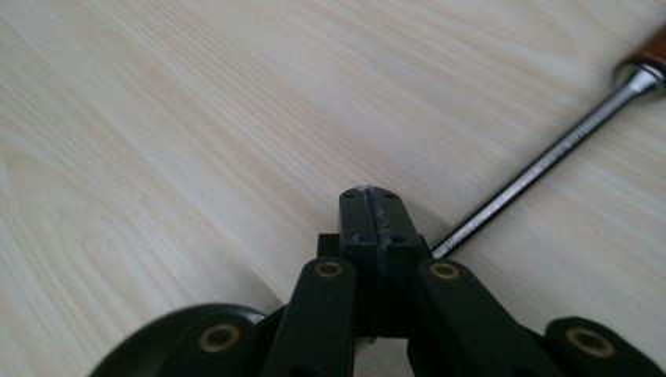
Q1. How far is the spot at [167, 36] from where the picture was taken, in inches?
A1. 5.8 in

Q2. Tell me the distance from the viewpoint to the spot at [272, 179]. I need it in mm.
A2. 124 mm

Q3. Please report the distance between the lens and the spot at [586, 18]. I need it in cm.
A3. 12.4 cm

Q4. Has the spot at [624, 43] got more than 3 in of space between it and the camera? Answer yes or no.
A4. yes

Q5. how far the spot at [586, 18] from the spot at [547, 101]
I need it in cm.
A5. 3.7 cm

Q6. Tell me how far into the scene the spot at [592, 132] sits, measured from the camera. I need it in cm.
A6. 11.0 cm

